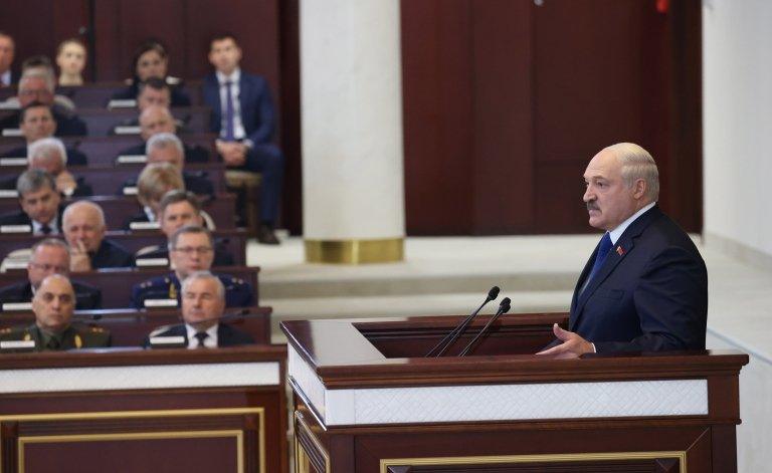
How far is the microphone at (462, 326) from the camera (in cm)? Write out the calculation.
Opposite edges: (499, 287), (431, 356)
Real span parallel to the image plane ~ 21.8 cm
Span in pixels = sqrt((499 - 431)**2 + (356 - 287)**2) = 97 px
Focal length ~ 2920 px
Depth = focal length * real span / span in pixels = 2920 * 21.8 / 97 = 656.2 cm
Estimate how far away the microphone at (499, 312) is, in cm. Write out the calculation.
Opposite edges: (510, 298), (464, 356)
Real span parallel to the image plane ~ 16.5 cm
Span in pixels = sqrt((510 - 464)**2 + (356 - 298)**2) = 74 px
Depth = focal length * real span / span in pixels = 2920 * 16.5 / 74 = 651.1 cm
